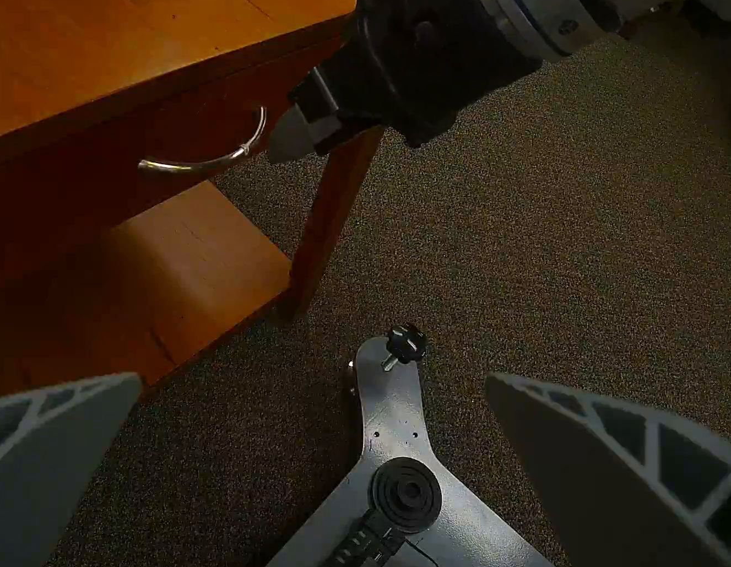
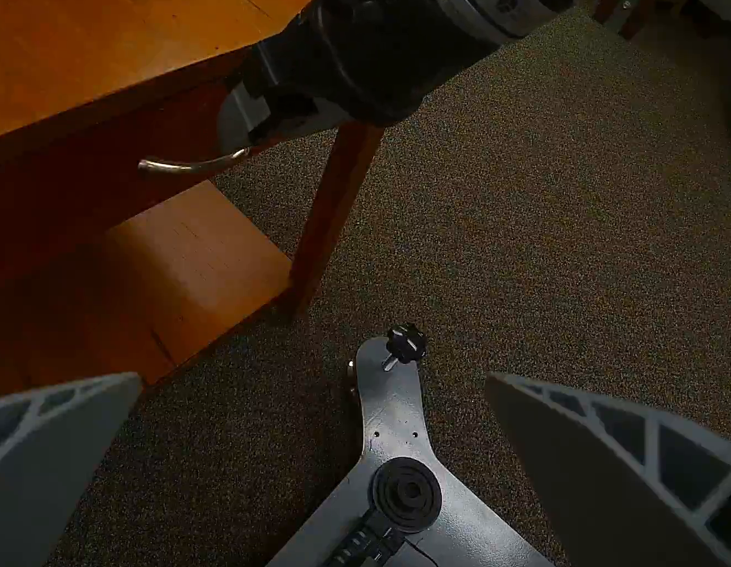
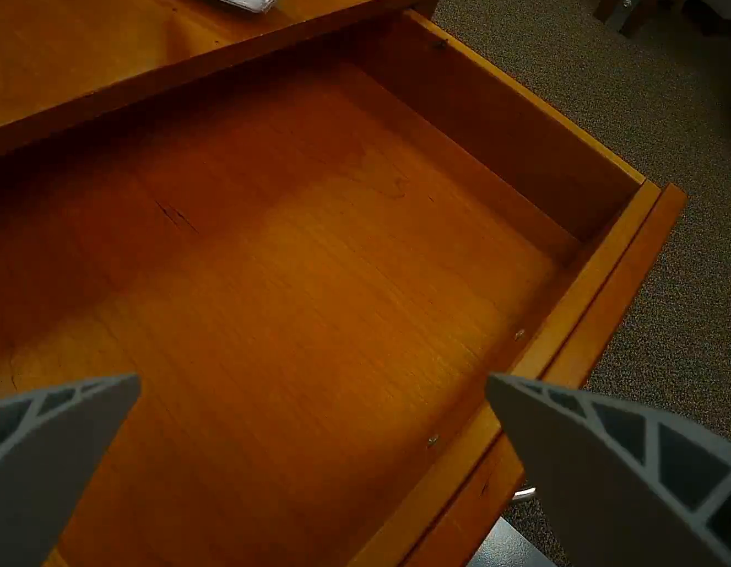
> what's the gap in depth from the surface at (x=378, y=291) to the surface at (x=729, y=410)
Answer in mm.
751
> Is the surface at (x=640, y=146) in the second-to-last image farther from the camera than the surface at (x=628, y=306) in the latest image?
yes
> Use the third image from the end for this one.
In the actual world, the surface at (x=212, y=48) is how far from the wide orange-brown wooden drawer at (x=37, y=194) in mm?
134
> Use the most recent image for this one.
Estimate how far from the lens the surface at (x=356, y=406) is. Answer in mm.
314
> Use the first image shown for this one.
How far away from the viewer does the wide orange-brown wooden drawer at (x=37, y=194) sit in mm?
269
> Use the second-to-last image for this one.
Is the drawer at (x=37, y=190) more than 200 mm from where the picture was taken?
yes
